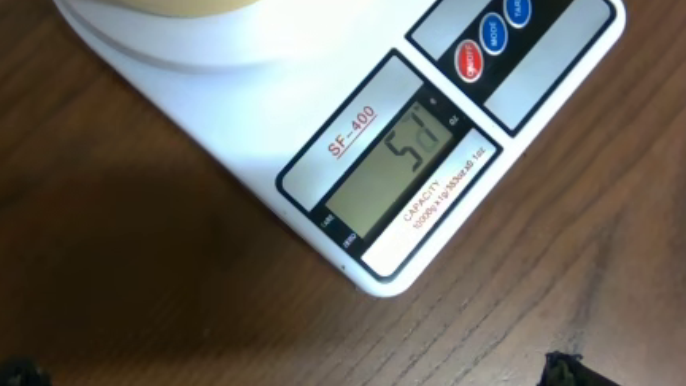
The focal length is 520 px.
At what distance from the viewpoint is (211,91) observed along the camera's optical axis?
182 mm

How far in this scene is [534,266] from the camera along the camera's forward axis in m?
0.204

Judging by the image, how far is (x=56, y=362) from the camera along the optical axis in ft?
0.598

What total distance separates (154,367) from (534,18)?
0.639ft

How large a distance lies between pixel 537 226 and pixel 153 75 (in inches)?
6.14

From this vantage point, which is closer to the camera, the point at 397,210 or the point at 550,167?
the point at 397,210

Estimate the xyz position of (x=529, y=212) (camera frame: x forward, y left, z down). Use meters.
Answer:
(0.207, -0.072, 0.008)

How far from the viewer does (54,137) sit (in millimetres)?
197

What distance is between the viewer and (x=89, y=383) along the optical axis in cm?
18.2

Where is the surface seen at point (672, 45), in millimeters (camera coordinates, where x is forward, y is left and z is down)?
(225, -135, -61)

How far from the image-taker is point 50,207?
0.631 feet

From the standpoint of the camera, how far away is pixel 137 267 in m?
0.191

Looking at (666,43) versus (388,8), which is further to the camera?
(666,43)

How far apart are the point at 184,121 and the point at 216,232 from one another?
44 millimetres

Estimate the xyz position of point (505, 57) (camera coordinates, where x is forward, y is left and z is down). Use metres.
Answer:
(0.200, -0.060, -0.051)

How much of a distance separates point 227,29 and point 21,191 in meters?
0.104

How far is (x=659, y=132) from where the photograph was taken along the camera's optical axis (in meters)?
0.218

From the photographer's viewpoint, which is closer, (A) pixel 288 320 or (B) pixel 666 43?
(A) pixel 288 320

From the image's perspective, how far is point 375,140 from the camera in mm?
188

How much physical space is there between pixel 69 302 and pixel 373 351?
11.7 centimetres

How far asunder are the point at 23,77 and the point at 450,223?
0.179 meters
